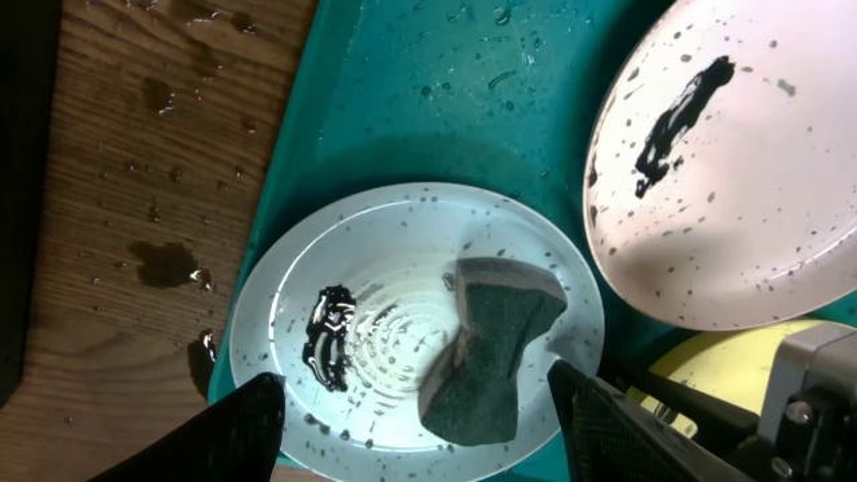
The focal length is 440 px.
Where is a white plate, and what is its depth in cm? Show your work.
Location: (382, 243)
Endpoints: (230, 335), (603, 329)
Size in the image = sqrt((603 - 230)**2 + (335 - 329)**2) = 373 px
Physical size ~ 18.4 cm
Depth = focal length * physical size / size in the image = 440 * 18.4 / 373 = 21.7 cm
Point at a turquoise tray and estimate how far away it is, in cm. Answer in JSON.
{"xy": [450, 89], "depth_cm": 18.9}
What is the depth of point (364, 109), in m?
0.189
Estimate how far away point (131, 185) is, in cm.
19.4
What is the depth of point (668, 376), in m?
0.235
